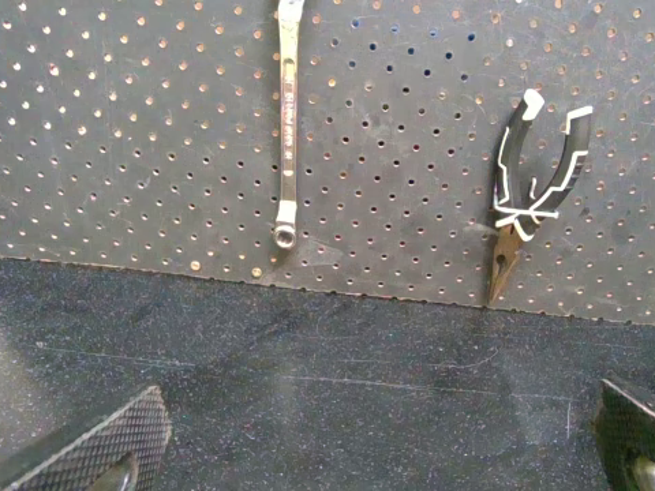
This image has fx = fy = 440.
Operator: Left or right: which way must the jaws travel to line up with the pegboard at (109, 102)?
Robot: Left
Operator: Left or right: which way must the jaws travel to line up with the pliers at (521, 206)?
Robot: Right
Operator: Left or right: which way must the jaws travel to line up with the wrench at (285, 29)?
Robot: Left
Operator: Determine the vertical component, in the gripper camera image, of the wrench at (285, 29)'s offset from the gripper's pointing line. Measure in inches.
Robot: 3 inches up
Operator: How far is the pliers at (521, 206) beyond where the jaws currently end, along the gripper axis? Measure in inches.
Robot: 10 inches
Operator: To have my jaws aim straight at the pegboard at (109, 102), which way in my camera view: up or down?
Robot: Up
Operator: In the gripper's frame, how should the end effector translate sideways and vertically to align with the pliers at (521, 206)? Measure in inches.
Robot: 4 inches right, 2 inches down
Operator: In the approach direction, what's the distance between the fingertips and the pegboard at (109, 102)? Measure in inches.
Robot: 10 inches
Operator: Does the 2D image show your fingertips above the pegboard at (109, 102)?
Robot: No
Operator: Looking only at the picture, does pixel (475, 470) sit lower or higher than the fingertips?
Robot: Lower
